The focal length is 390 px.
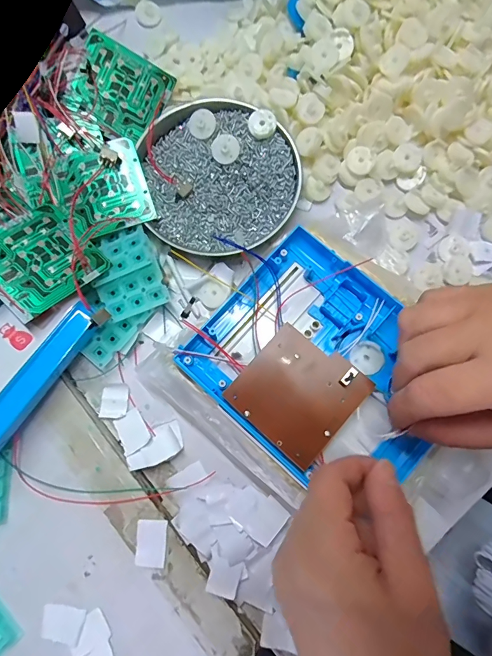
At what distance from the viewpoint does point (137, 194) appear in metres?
0.306

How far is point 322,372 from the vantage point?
0.264m

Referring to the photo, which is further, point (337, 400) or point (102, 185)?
point (102, 185)

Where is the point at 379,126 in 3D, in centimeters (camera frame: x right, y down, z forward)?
(11.0, -16.6, 32.0)

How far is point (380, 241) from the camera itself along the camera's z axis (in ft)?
1.037

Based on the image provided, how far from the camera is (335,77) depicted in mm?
313

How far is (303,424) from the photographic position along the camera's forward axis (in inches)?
10.19

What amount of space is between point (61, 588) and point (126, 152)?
1.056 ft

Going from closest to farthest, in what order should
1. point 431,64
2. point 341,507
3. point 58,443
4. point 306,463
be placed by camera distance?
point 341,507, point 306,463, point 58,443, point 431,64

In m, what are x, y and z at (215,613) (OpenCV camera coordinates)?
(-0.020, 0.189, 0.258)

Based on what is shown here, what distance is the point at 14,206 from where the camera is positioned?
293 mm

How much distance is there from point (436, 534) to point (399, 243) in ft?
0.720

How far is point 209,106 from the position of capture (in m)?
0.331

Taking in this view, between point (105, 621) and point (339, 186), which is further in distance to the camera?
point (339, 186)

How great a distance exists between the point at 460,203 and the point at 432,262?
0.180 feet

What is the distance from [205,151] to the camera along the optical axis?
332 mm

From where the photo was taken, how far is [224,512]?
0.909 feet

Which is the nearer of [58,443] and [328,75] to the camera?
[58,443]

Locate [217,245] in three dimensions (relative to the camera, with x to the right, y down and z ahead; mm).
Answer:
(-23, -68, 321)

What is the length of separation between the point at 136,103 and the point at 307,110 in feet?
0.467

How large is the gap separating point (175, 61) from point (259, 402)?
31.9 centimetres

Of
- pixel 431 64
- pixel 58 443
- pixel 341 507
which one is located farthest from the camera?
pixel 431 64

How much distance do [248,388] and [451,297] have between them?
0.135m
